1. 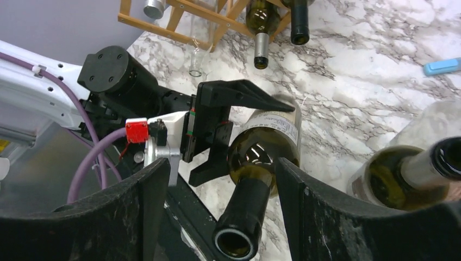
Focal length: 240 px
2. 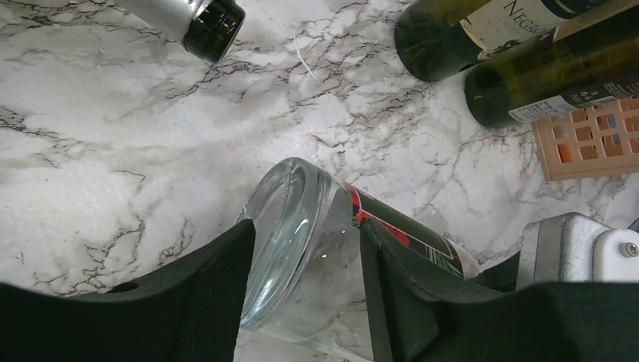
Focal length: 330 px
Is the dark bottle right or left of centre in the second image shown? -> Left.
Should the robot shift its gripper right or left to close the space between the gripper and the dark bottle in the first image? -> Right.
